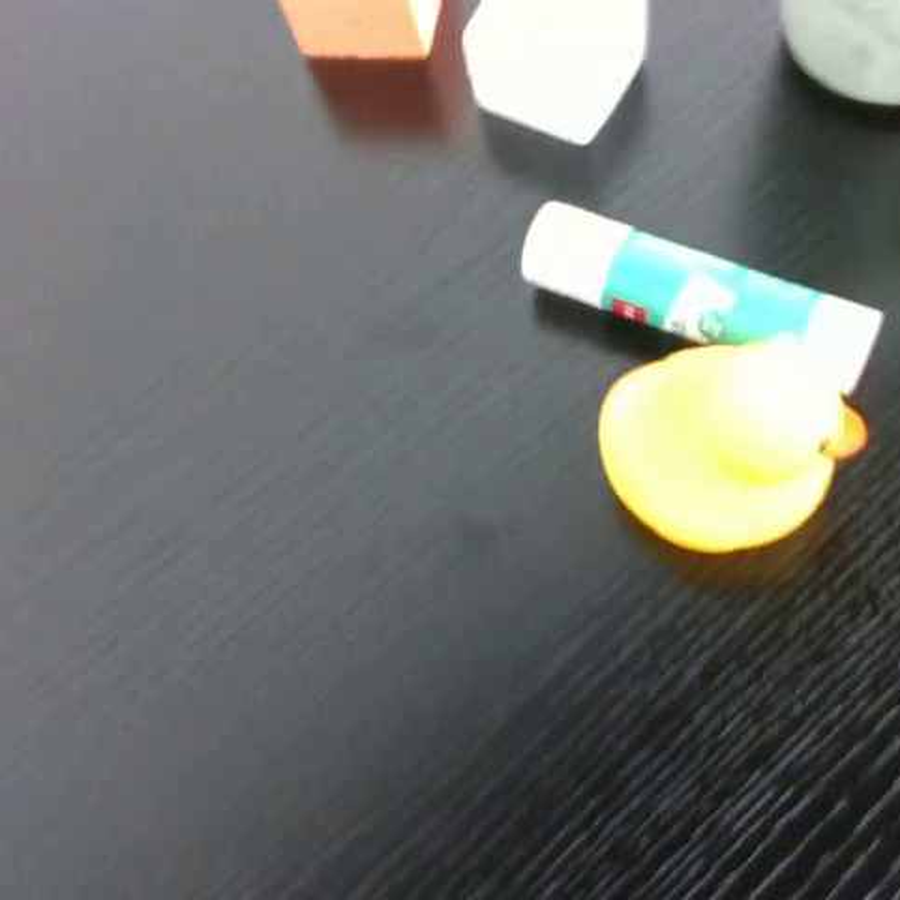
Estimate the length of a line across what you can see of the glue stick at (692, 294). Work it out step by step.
True span ~ 7.9 cm
Edge pixels: (525, 237), (869, 355)
Span in the image = sqrt((869 - 525)**2 + (355 - 237)**2) = 364 px
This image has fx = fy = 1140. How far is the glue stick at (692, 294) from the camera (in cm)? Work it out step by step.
Depth = focal length * true span / span in the image = 1140 * 7.9 / 364 = 24.7 cm
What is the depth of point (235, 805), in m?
0.222
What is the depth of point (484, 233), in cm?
28.0
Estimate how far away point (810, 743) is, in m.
0.217
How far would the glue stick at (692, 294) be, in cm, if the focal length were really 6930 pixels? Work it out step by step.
Depth = focal length * true span / span in the image = 6930 * 7.9 / 364 = 150.4 cm
